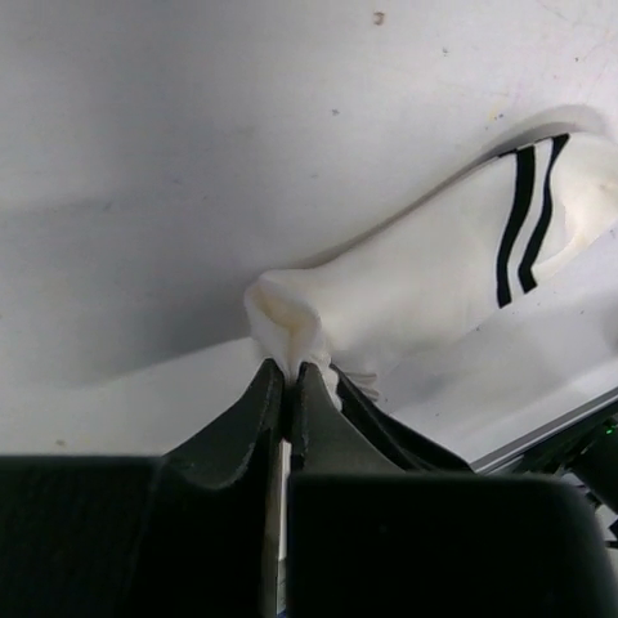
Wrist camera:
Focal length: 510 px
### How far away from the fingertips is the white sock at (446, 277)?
roughly 2.8 inches

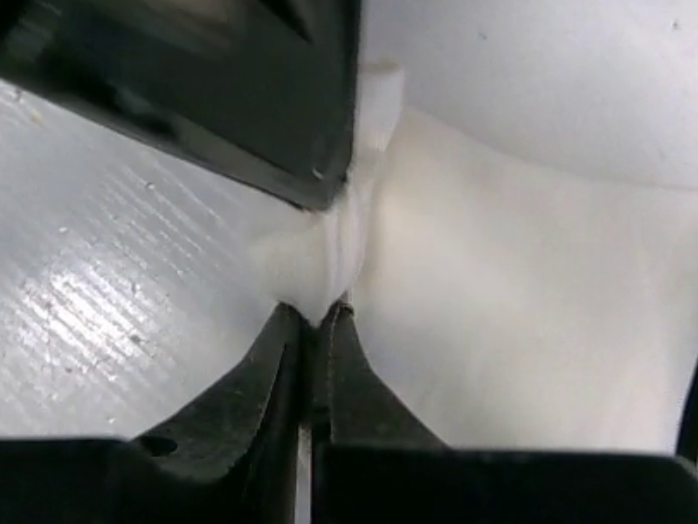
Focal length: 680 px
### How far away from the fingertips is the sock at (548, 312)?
roughly 2.2 inches

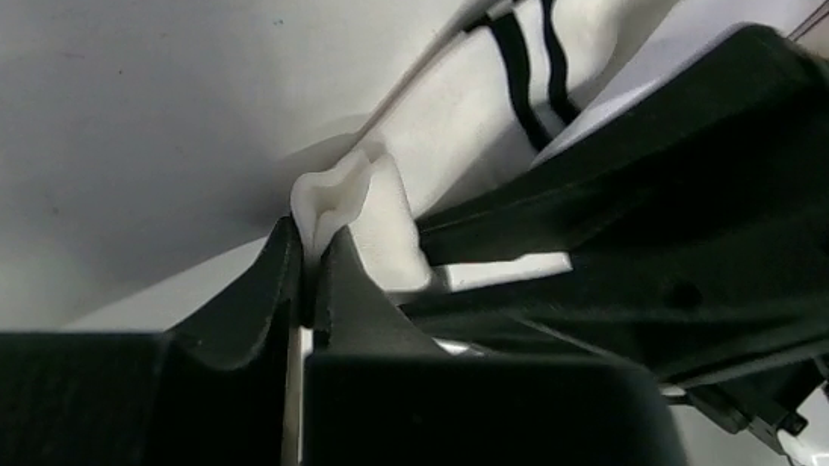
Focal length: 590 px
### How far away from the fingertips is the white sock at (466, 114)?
roughly 2.2 inches

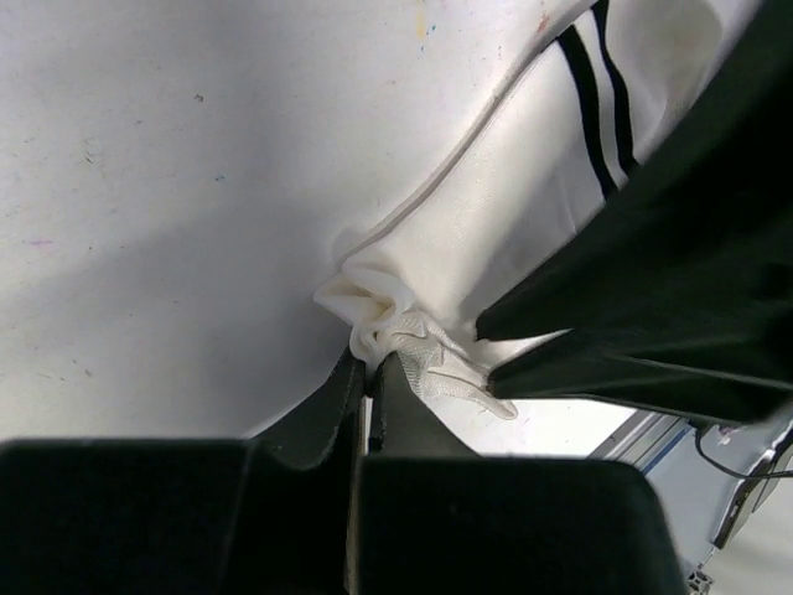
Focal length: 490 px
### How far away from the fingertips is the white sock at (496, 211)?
roughly 2.6 inches

